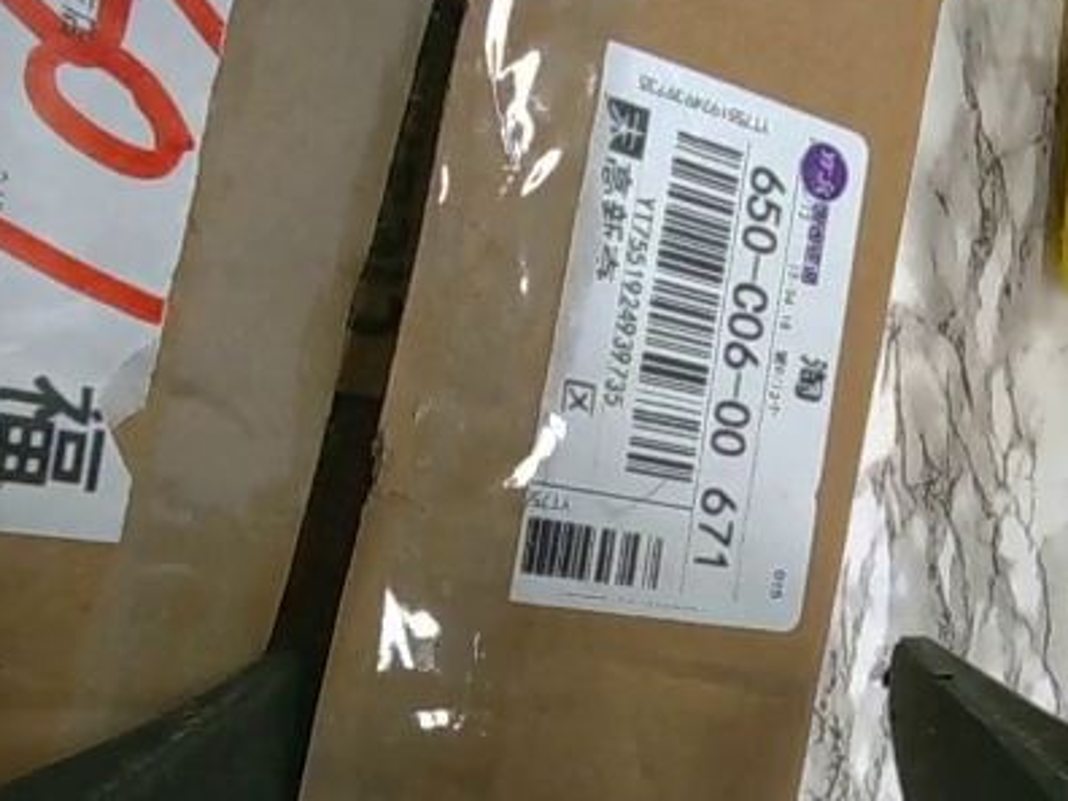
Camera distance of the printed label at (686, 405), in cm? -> 14.5 cm from the camera.
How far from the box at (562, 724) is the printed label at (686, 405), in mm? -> It's about 46 mm.
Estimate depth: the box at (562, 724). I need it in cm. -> Estimated at 13.8 cm.
